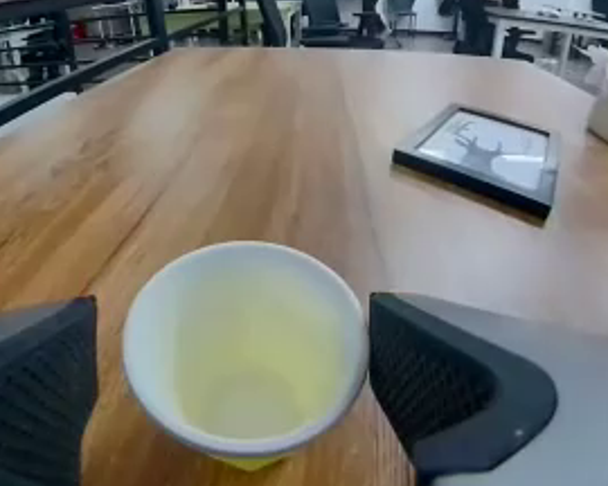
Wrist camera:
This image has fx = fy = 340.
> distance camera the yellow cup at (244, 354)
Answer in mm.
106 mm
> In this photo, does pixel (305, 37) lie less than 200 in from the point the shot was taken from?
Yes
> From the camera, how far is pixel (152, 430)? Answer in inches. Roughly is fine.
6 in
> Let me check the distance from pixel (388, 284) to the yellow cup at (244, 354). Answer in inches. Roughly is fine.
6 in
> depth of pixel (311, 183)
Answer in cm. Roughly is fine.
31 cm
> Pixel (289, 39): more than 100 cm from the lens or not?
Yes
